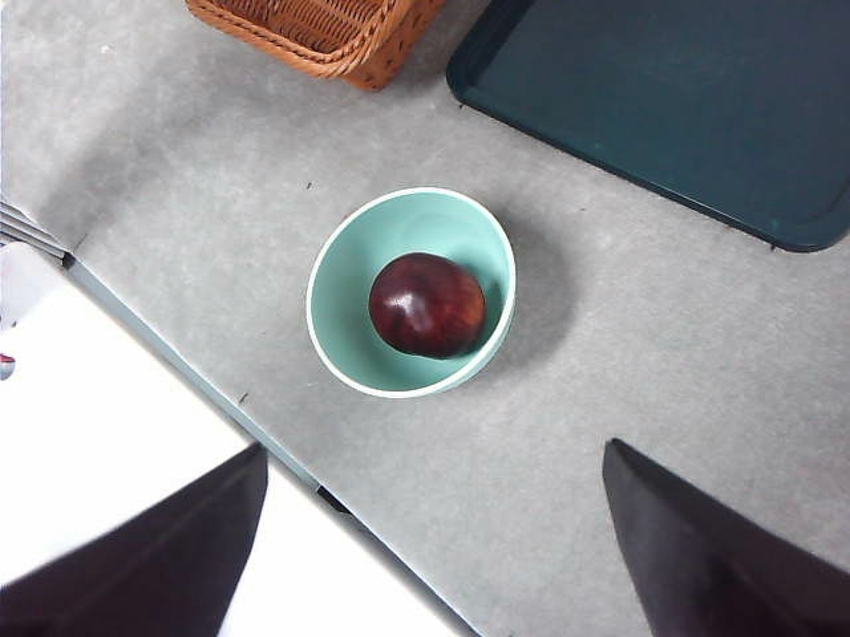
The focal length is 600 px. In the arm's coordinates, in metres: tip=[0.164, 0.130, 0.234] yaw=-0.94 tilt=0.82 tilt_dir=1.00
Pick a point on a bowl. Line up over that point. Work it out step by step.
Bowl: pixel (352, 266)
Going straight down, the gripper lands at: (582, 521)
Gap right in the picture ≈ -0.117 m
Gap up in the picture ≈ 0.144 m
Picture right, in the arm's axes = (cos(yaw), sin(yaw)) = (cos(-0.94), sin(-0.94)) = (0.590, -0.808)
Picture up, in the arm's axes = (-sin(yaw), cos(yaw)) = (0.808, 0.590)
Move = gap right · picture right + gap up · picture up = -0.117 · (0.590, -0.808) + 0.144 · (0.808, 0.590) = (0.047, 0.179) m
New position = tip + move = (0.164, 0.130) + (0.047, 0.179) = (0.211, 0.309) m
Length of the move = √(0.047² + 0.179²) = 0.185 m
Lined up before the move (within 0.02 m)? 0.185 ≥ 0.02, so no
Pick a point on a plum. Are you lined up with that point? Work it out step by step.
Plum: pixel (425, 305)
Going straight down, the gripper lands at: (582, 521)
Gap right in the picture ≈ -0.064 m
Gap up in the picture ≈ 0.104 m
Picture right, in the arm's axes = (cos(yaw), sin(yaw)) = (cos(-0.94), sin(-0.94)) = (0.590, -0.808)
Picture up, in the arm's axes = (-sin(yaw), cos(yaw)) = (0.808, 0.590)
Move = gap right · picture right + gap up · picture up = -0.064 · (0.590, -0.808) + 0.104 · (0.808, 0.590) = (0.046, 0.113) m
New position = tip + move = (0.164, 0.130) + (0.046, 0.113) = (0.210, 0.243) m
Length of the move = √(0.046² + 0.113²) = 0.122 m
Lined up (within 0.02 m)? 0.122 ≥ 0.02, so no
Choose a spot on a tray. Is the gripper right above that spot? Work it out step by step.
Tray: pixel (664, 108)
Going straight down, the gripper lands at: (582, 521)
Gap right in the picture ≈ 0.069 m
Gap up in the picture ≈ 0.233 m
Picture right, in the arm's axes = (cos(yaw), sin(yaw)) = (cos(-0.94), sin(-0.94)) = (0.590, -0.808)
Picture up, in the arm's axes = (-sin(yaw), cos(yaw)) = (0.808, 0.590)
Move = gap right · picture right + gap up · picture up = 0.069 · (0.590, -0.808) + 0.233 · (0.808, 0.590) = (0.229, 0.082) m
New position = tip + move = (0.164, 0.130) + (0.229, 0.082) = (0.393, 0.212) m
Length of the move = √(0.229² + 0.082²) = 0.243 m
Lined up (within 0.02 m)? 0.243 ≥ 0.02, so no
